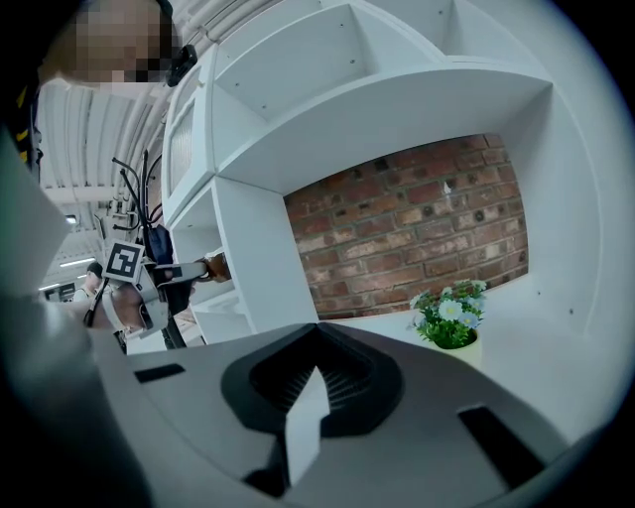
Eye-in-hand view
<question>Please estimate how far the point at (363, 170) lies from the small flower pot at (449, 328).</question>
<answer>47.0cm</answer>
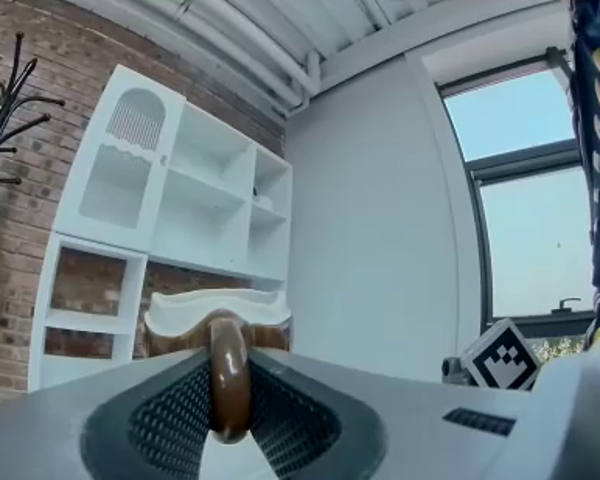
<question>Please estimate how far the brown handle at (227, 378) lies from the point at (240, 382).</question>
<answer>0.6cm</answer>
